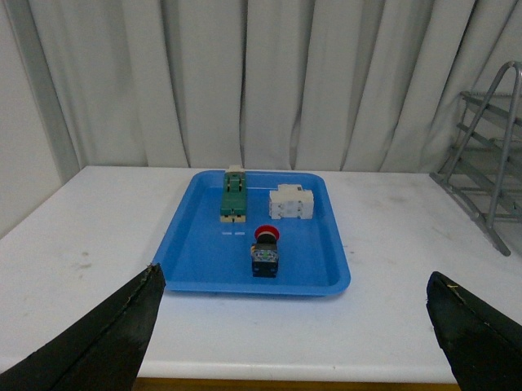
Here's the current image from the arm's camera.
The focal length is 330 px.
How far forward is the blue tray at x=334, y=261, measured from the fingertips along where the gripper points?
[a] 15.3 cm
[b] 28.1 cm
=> [b]
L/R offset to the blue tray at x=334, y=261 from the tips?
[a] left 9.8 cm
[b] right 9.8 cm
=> [b]
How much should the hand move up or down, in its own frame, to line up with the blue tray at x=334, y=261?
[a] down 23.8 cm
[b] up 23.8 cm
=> [a]
